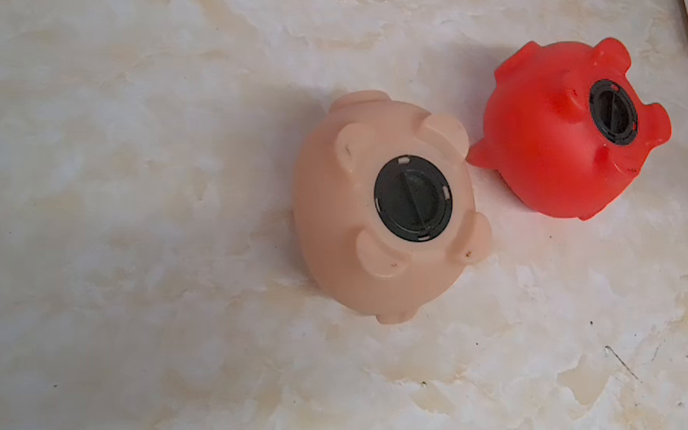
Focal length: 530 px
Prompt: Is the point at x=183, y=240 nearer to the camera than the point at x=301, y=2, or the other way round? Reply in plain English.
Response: Of the point at x=183, y=240 and the point at x=301, y=2, the one nearer the lens is the point at x=183, y=240.

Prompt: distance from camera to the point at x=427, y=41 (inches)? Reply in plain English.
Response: The point at x=427, y=41 sits 17.8 inches from the camera.

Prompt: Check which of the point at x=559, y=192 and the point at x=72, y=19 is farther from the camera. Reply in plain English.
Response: In this photo, of the point at x=559, y=192 and the point at x=72, y=19, the more distant one is the point at x=72, y=19.

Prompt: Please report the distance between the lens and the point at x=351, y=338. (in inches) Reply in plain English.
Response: In this image, the depth of the point at x=351, y=338 is roughly 13.0 inches.

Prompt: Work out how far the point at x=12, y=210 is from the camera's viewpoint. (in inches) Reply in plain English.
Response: The point at x=12, y=210 lies at roughly 13.0 inches from the camera.

